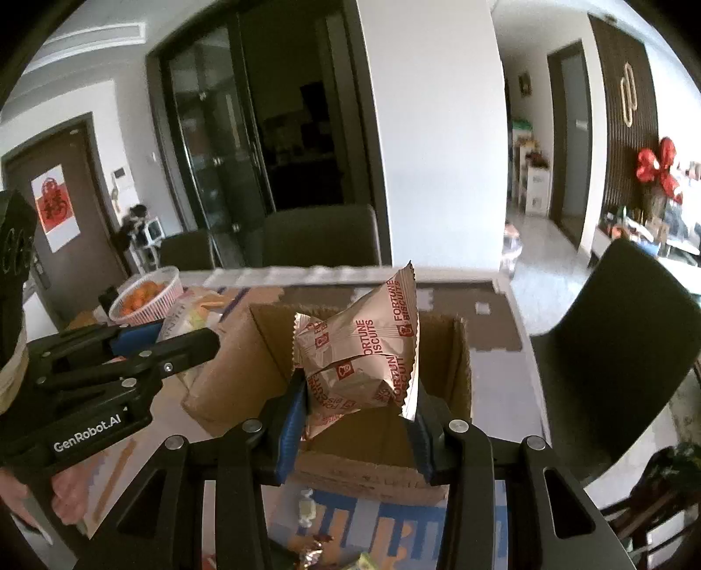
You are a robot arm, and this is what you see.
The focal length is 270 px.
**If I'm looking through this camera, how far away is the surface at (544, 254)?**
~1.98 metres.

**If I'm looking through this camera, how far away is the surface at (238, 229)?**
~1.79 metres.

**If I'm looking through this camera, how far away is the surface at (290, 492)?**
~0.25 metres.

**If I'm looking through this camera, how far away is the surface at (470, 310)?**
~0.46 metres.

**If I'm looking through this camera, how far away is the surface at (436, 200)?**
~1.20 metres.

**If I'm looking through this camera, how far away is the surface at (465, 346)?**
~0.21 metres.

